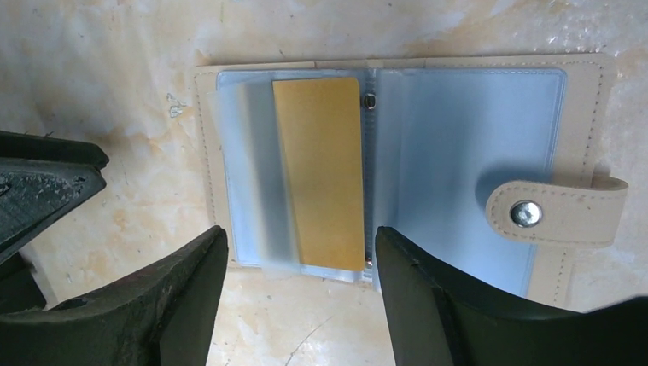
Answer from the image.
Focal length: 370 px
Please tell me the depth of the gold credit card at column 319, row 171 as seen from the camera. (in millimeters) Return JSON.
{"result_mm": 159}
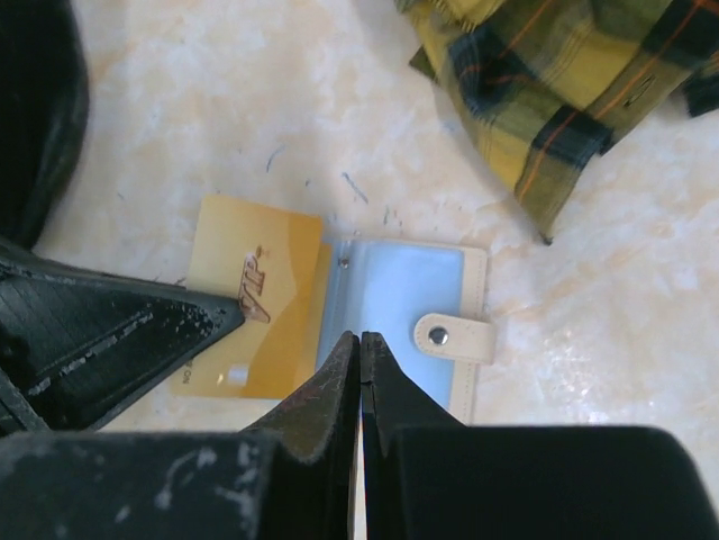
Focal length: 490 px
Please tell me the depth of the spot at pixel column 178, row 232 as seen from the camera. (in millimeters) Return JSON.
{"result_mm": 304}
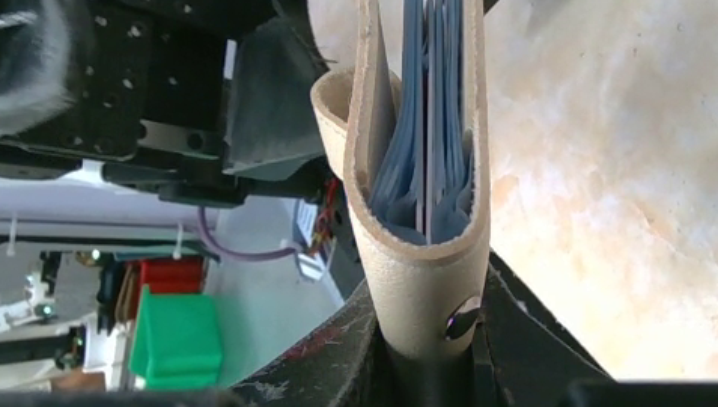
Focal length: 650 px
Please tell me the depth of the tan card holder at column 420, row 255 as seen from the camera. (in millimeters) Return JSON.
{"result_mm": 81}
